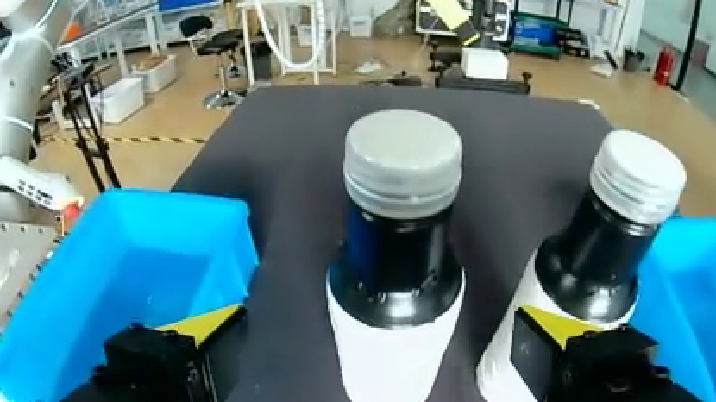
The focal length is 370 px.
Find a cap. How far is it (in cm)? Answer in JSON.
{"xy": [404, 156], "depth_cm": 11.0}
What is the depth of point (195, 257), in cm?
30.5
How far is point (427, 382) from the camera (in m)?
0.192
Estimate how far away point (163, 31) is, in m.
3.573
